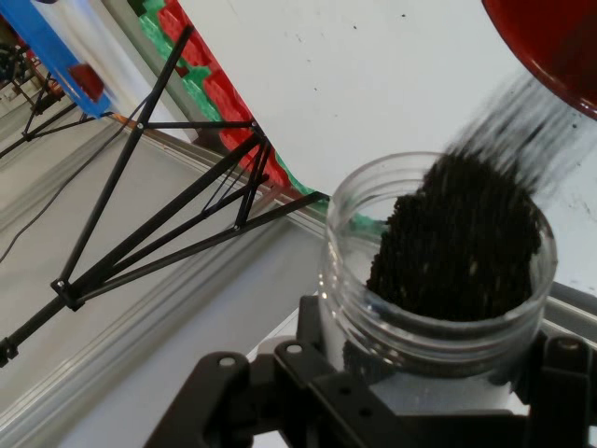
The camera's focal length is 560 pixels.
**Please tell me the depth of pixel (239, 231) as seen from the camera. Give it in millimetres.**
904 mm.

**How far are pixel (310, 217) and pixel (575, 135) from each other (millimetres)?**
737 mm.

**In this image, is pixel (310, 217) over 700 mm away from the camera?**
Yes.

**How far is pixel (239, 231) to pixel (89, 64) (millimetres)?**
1219 mm.

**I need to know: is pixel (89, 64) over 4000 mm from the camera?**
No.

